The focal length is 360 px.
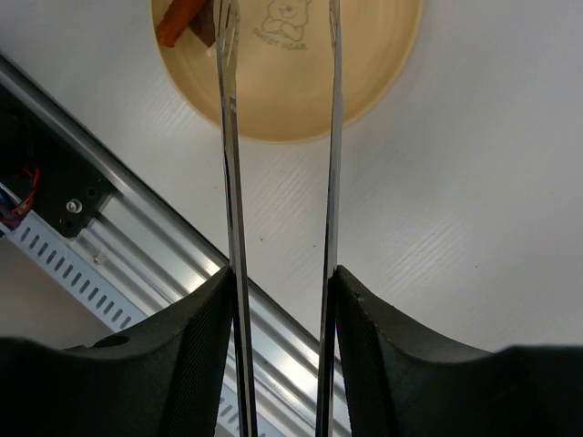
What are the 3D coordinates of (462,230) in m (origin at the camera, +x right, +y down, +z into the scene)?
(0.140, 0.007, 0.291)

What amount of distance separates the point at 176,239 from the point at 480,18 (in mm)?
303

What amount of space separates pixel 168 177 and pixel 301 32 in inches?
6.47

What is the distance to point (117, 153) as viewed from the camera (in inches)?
12.56

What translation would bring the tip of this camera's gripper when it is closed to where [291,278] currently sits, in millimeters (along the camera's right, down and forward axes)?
(4, 30, 169)

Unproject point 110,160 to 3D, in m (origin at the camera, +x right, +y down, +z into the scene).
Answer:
(-0.165, -0.056, 0.323)

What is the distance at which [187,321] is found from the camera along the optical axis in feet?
0.282

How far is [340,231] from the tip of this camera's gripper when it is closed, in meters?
0.162

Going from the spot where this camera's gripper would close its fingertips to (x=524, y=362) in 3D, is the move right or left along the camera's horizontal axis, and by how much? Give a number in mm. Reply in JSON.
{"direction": "right", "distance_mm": 26}

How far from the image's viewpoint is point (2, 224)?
342mm

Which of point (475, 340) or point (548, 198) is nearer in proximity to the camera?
point (548, 198)

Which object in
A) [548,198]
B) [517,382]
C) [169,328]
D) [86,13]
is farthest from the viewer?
[86,13]

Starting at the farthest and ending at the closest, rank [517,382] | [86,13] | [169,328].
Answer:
[86,13], [169,328], [517,382]

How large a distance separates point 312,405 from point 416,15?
33.9cm

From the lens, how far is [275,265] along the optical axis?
0.319 metres

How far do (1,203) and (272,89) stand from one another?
279 millimetres

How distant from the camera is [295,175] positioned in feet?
0.987

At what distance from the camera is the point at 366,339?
3.27 inches

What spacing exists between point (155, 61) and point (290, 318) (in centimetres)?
25.3

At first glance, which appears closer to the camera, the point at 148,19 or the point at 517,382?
the point at 517,382

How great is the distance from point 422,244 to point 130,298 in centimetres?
27.3

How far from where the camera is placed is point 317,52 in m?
0.277

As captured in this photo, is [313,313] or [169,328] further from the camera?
[313,313]

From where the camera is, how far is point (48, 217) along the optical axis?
329 mm

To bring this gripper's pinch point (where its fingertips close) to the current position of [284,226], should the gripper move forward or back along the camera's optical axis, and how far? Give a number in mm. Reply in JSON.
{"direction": "forward", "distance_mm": 162}

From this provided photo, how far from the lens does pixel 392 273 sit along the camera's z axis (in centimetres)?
30.5

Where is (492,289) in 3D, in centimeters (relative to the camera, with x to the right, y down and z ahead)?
(16.8, 5.6, 29.6)
